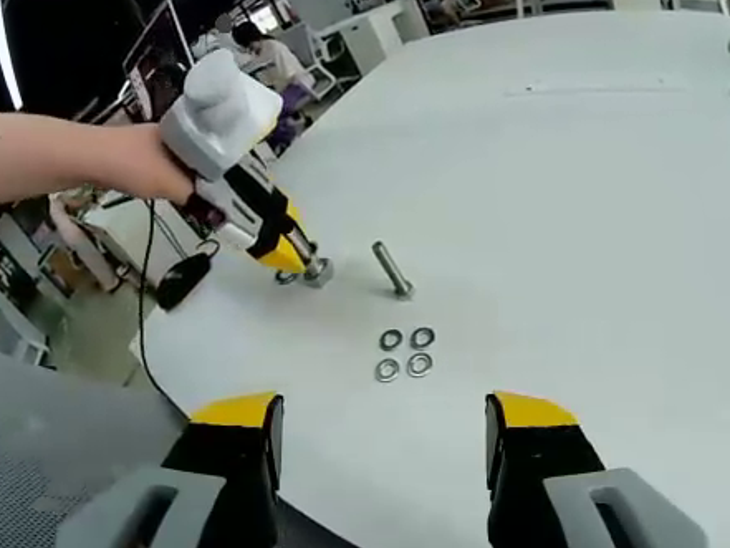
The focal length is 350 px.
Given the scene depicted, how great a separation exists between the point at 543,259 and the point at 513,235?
39 mm

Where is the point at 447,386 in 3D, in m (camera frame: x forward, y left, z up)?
(0.226, -0.056, -0.078)

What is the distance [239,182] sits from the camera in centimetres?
28.7

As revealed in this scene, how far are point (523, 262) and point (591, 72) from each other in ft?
1.35

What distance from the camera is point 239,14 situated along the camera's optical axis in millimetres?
3691

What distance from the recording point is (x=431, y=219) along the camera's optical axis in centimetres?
34.7

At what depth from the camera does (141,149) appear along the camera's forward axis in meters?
0.22

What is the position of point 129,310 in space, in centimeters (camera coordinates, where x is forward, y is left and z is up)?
(241.6, 194.7, -34.4)

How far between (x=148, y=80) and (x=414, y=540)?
3.155 feet

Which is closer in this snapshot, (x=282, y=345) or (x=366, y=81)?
(x=282, y=345)

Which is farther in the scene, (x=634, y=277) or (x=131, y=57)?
(x=131, y=57)

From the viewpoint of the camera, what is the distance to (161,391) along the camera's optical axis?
0.36 meters

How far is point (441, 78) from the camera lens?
0.62 meters

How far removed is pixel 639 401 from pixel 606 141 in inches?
11.21

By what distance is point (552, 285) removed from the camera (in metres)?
0.23

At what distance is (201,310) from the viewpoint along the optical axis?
434 mm

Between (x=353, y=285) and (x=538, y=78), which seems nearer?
(x=353, y=285)
